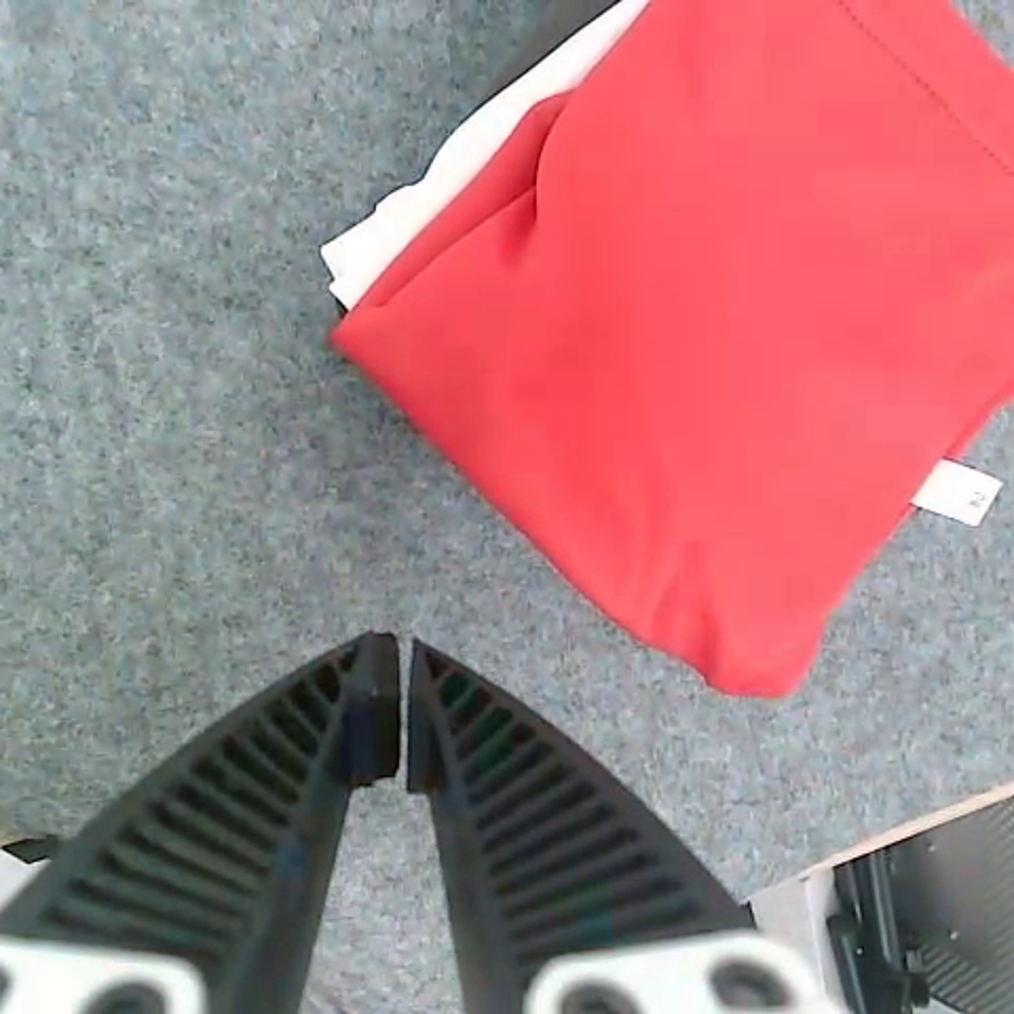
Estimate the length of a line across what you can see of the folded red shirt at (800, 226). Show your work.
Physical span ~ 16.8 cm
Endpoints: (510, 517), (985, 42)
Span in pixels = sqrt((985 - 510)**2 + (517 - 42)**2) = 672 px
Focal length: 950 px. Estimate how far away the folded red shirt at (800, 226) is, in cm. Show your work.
Distance from the camera = focal length * physical span / span in pixels = 950 * 16.8 / 672 = 23.8 cm
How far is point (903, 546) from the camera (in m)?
0.344
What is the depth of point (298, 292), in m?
0.270
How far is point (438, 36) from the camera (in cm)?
28.0
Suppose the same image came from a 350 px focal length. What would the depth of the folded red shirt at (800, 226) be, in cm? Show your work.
Distance from the camera = focal length * physical span / span in pixels = 350 * 16.8 / 672 = 8.8 cm
